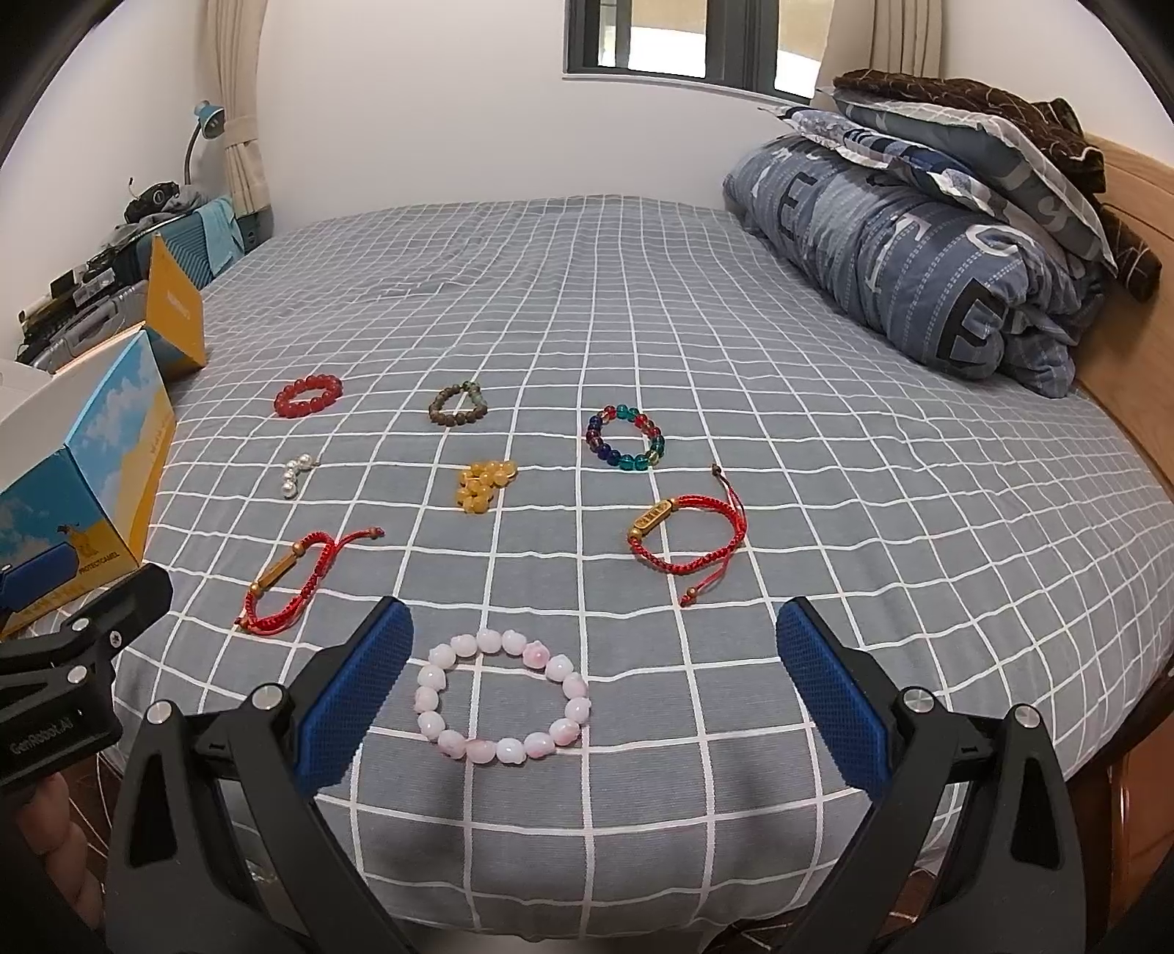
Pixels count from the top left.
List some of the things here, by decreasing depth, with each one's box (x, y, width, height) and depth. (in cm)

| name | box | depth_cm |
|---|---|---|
| red bead bracelet | [274, 374, 69, 44] | 35.2 |
| multicolored bead bracelet | [585, 404, 80, 67] | 31.0 |
| pearl earring | [281, 453, 38, 47] | 28.9 |
| red braided bracelet | [627, 464, 120, 144] | 27.2 |
| red braided bracelet | [236, 527, 148, 110] | 18.3 |
| pink bead bracelet | [415, 628, 176, 137] | 18.3 |

